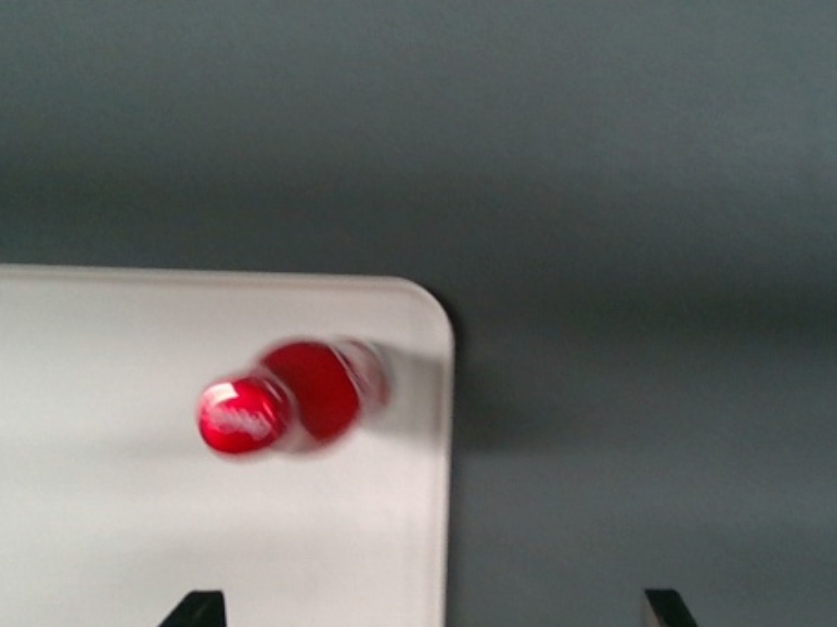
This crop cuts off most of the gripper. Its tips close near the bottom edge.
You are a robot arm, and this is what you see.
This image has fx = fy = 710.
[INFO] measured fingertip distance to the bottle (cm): 13.0
